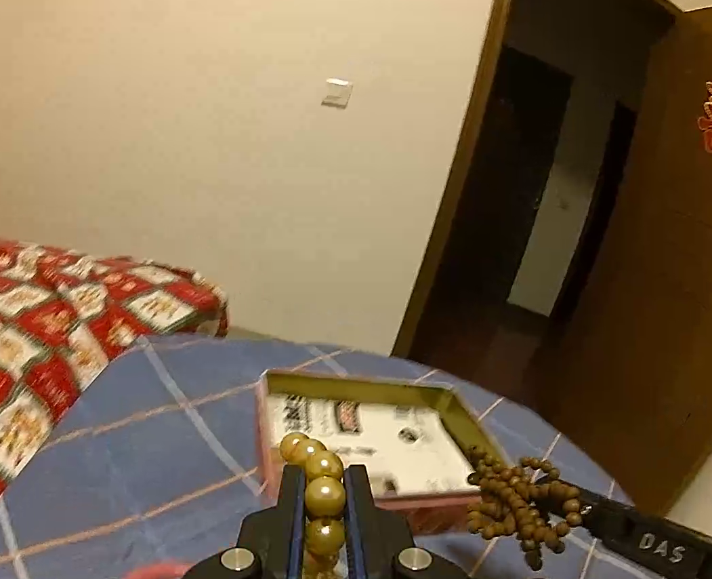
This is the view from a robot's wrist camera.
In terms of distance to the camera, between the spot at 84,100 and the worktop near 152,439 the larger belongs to the spot at 84,100.
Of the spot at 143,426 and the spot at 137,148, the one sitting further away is the spot at 137,148.
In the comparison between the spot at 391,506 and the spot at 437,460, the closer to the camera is the spot at 391,506.
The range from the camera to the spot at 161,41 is 123.8 centimetres.
